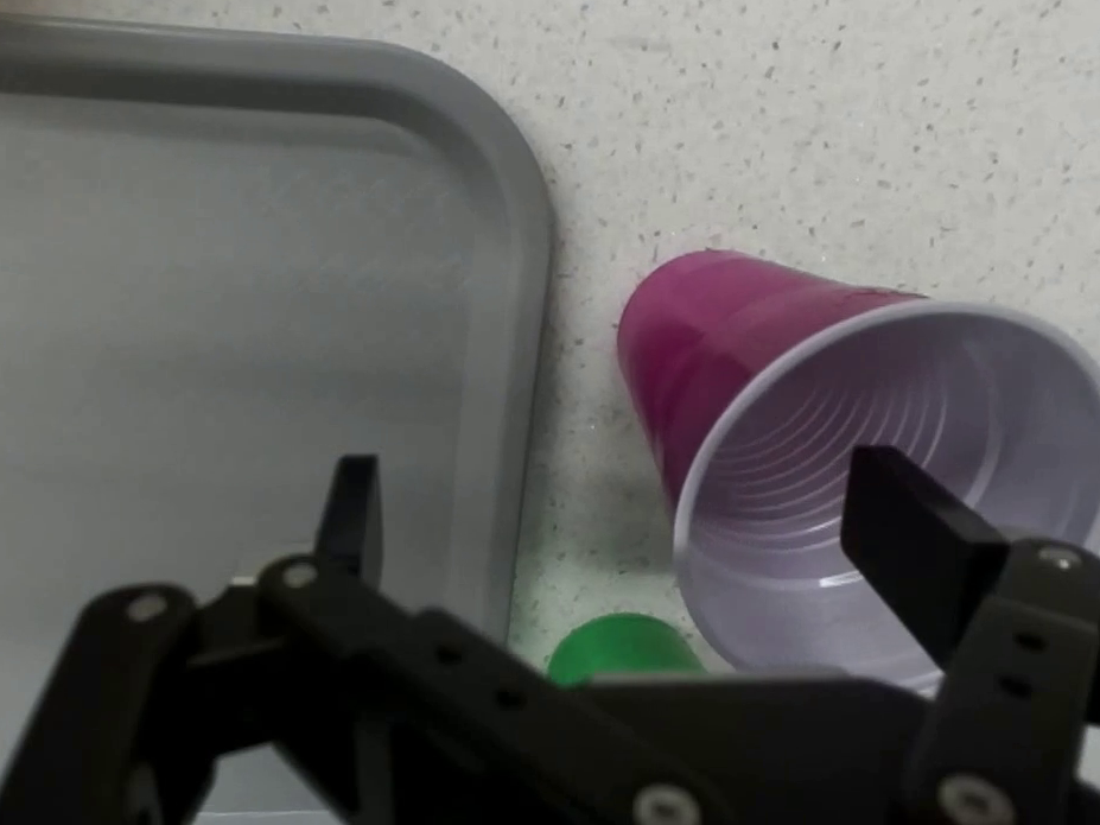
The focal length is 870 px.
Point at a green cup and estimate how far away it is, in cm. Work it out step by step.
Position in the image: (624, 642)
Edges: (553, 653), (683, 640)
Apparent size = √((683 - 553)² + (653 - 640)²) = 131 px
Actual size ≈ 4.8 cm
Distance from the camera = focal length × actual size / apparent size = 870 × 4.8 / 131 = 31.9 cm
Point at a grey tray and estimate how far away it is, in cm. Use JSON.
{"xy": [113, 268], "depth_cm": 25.8}
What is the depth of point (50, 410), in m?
0.272
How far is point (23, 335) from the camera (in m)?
0.262
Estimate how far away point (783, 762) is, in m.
0.082
